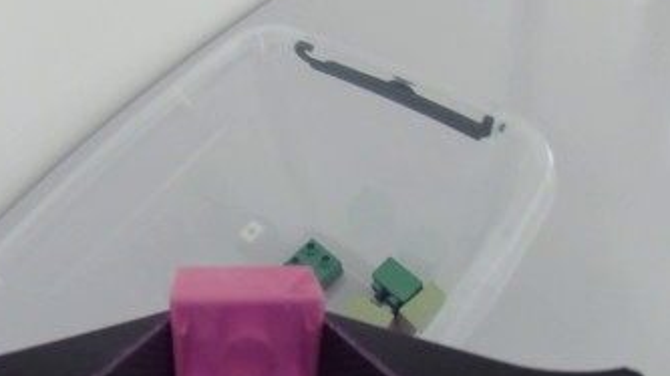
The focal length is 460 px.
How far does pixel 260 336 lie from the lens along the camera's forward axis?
0.090m

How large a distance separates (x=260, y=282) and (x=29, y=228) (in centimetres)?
16.8

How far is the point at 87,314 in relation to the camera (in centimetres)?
23.2

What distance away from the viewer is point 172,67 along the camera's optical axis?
0.555m

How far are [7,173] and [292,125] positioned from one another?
1.236 ft

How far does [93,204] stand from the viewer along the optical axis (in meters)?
0.216

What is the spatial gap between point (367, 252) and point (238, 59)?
182mm

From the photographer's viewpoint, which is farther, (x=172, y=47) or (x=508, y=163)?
(x=172, y=47)

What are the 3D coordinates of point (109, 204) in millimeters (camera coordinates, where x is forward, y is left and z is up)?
(223, 120, -8)

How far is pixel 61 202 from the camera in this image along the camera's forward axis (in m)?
0.202

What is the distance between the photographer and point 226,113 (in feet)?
0.856

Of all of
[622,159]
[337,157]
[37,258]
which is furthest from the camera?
[622,159]

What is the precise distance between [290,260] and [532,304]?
0.187 meters

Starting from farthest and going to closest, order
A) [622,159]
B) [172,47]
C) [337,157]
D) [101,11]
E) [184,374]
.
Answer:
1. [172,47]
2. [101,11]
3. [622,159]
4. [337,157]
5. [184,374]

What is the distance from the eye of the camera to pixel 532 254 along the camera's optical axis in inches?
13.32

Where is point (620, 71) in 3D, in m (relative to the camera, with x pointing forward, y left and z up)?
(0.446, -0.340, 0.133)

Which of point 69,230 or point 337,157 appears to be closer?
point 69,230

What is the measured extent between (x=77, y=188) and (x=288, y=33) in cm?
14.5

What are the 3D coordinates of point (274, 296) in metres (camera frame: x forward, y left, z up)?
(0.091, 0.012, -0.022)

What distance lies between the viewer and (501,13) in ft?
1.739

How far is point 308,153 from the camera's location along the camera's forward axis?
1.026 feet

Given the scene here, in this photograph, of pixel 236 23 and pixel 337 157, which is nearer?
pixel 337 157

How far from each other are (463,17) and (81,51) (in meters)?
0.461
